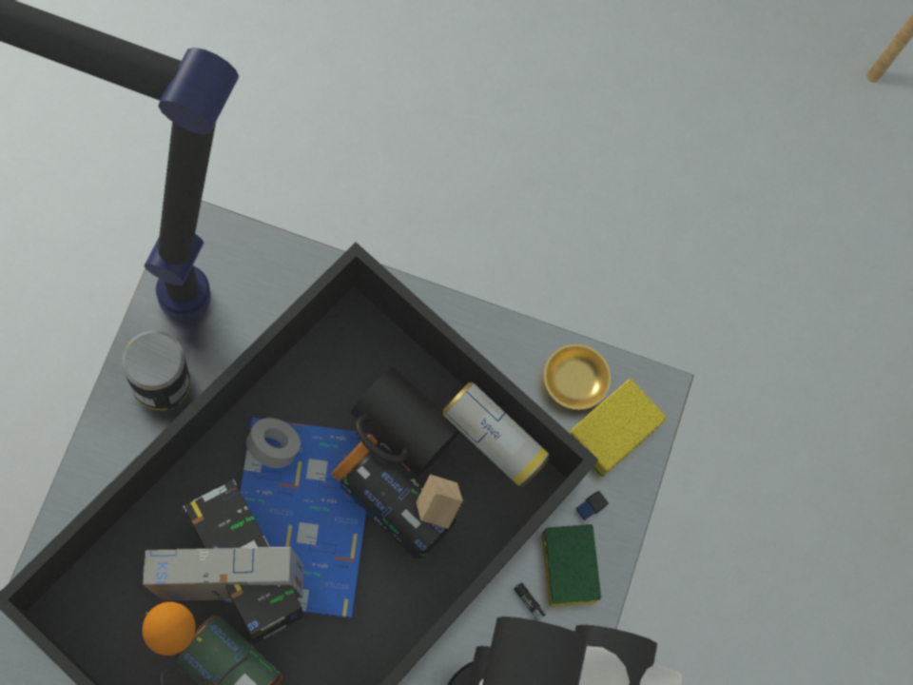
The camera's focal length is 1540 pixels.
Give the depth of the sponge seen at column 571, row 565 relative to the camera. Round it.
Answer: ~6 ft
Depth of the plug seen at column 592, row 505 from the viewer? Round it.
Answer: ~6 ft
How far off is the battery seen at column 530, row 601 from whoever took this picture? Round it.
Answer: ~6 ft
